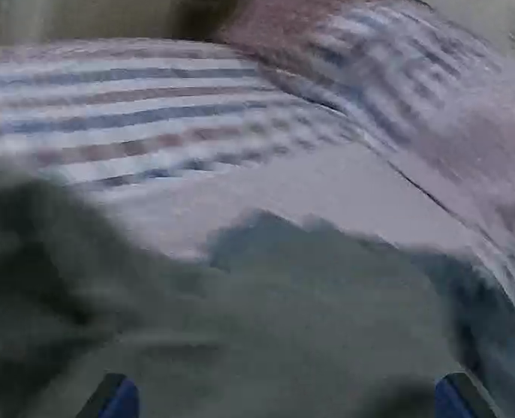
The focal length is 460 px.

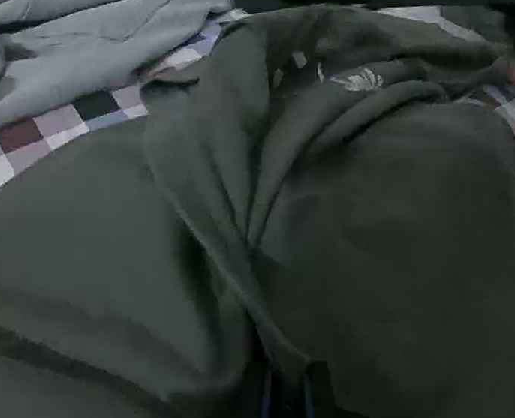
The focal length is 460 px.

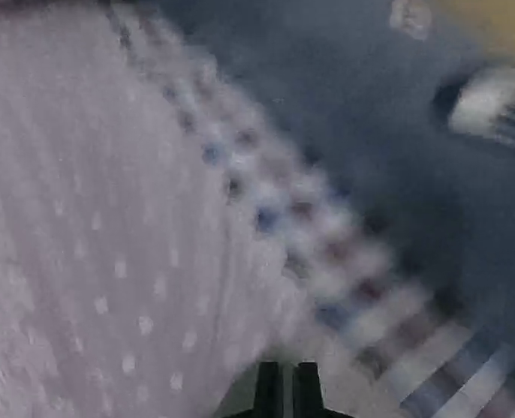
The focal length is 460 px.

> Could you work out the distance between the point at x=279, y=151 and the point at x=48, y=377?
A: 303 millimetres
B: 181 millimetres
A: 303 millimetres
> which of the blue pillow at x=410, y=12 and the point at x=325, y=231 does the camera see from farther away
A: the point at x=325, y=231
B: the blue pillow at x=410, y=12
B: the blue pillow at x=410, y=12
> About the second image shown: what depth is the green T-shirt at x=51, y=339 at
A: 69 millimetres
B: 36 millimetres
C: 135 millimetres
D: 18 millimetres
C: 135 millimetres
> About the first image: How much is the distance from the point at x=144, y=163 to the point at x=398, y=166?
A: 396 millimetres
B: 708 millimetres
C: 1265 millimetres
A: 396 millimetres
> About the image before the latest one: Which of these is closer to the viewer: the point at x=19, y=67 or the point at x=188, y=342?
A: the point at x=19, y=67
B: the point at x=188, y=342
B: the point at x=188, y=342
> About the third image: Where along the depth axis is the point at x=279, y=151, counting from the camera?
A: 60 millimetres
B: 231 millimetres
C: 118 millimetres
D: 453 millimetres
D: 453 millimetres
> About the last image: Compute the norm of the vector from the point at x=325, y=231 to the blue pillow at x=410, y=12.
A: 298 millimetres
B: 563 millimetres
A: 298 millimetres
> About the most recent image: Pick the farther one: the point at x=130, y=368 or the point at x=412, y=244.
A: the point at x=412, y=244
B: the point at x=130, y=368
A: the point at x=412, y=244
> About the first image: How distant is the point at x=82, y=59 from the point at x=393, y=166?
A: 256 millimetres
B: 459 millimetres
B: 459 millimetres
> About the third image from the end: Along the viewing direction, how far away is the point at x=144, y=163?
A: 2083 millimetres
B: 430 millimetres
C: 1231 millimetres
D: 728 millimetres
B: 430 millimetres
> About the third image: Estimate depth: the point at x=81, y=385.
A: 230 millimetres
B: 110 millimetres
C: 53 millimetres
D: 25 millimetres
A: 230 millimetres
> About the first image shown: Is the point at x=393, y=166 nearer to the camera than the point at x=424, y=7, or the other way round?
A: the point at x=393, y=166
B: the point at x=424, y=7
A: the point at x=393, y=166
